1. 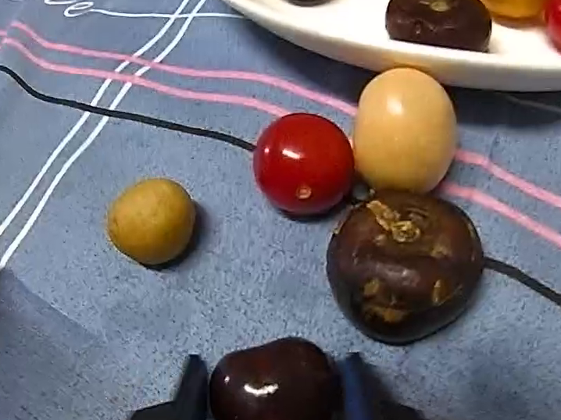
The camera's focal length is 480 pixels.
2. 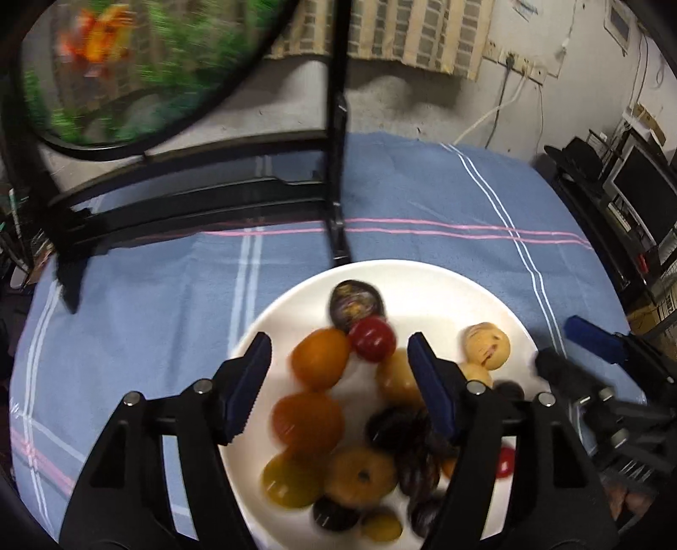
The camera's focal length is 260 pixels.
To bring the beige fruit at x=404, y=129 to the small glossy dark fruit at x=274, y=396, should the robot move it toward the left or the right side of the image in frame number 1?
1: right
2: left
2
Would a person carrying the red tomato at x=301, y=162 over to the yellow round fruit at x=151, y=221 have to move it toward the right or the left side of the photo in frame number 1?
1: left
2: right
1
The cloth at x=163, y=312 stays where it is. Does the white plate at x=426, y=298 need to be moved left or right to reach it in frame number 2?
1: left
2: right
1
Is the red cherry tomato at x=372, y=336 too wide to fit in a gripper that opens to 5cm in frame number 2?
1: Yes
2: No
2
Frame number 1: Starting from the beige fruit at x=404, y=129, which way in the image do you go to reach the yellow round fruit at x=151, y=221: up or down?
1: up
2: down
2
